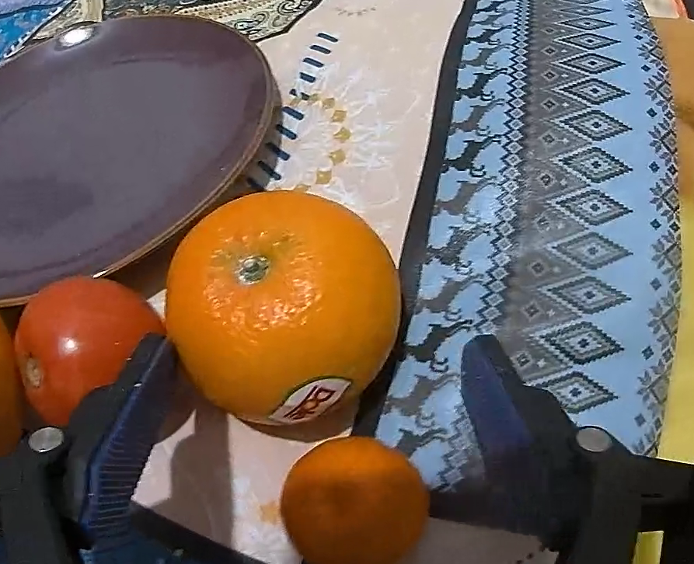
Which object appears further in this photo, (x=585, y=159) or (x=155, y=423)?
(x=585, y=159)

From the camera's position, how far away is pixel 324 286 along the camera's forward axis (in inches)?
4.33

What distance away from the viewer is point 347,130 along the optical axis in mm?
178

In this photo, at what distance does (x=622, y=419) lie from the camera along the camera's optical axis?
0.11m

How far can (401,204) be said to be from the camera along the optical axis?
0.15 meters

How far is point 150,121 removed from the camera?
0.20 meters

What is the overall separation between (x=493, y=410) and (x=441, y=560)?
0.05 meters

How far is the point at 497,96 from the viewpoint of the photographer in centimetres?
15.5

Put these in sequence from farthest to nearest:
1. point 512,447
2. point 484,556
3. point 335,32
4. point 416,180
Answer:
point 335,32, point 416,180, point 484,556, point 512,447

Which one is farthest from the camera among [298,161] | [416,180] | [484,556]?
[298,161]

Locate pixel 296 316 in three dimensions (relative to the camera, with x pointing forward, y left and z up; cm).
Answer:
(10.7, 1.1, -0.8)

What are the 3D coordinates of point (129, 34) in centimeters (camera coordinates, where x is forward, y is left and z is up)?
(23.0, 12.5, 14.1)

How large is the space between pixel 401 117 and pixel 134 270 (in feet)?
0.37

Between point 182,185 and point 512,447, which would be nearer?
point 512,447

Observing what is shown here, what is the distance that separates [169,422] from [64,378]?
0.119ft

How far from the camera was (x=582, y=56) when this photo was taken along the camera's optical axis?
0.492 feet

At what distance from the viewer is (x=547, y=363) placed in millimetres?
123

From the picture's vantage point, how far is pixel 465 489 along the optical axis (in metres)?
0.12

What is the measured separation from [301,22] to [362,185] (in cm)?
12.8

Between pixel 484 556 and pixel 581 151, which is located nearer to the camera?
pixel 484 556

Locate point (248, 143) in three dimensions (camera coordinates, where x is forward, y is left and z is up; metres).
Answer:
(0.175, 0.037, 0.052)

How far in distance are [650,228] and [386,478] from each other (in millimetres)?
105

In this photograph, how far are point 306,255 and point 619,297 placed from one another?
8.9 cm
